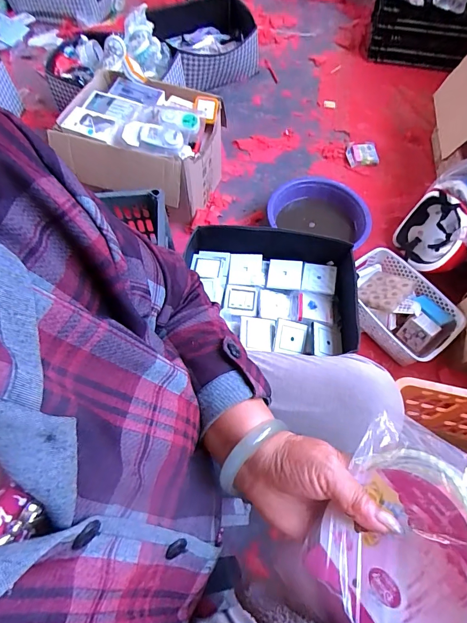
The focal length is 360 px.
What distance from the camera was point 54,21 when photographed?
6.098 feet

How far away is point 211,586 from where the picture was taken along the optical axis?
0.38 metres

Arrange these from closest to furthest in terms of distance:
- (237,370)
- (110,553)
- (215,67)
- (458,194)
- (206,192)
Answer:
(110,553) < (237,370) < (458,194) < (206,192) < (215,67)

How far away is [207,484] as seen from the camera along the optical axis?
321 mm

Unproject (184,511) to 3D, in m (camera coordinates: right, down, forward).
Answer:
(-0.039, 0.160, 0.287)

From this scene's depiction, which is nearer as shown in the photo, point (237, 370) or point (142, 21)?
point (237, 370)

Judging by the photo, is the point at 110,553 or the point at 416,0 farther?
the point at 416,0

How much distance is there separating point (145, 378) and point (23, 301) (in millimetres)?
105

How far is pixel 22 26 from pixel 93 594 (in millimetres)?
2558

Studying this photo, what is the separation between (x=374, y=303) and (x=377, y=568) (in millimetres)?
763

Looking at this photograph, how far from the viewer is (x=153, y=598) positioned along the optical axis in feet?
0.83

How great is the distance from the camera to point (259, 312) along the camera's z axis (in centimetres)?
88.7

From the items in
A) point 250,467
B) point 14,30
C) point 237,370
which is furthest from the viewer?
point 14,30

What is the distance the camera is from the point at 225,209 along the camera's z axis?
3.930ft

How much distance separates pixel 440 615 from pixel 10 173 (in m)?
0.36

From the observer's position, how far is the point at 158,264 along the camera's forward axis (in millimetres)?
337

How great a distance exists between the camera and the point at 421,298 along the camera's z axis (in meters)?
0.95

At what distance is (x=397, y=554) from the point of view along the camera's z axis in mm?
244

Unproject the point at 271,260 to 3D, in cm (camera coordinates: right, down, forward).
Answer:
(10.2, -13.8, 97.1)

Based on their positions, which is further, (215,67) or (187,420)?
(215,67)

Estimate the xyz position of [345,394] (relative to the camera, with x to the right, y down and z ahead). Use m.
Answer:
(0.133, 0.098, 0.423)

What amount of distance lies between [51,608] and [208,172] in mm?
1081

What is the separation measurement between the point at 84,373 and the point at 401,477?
0.23 meters
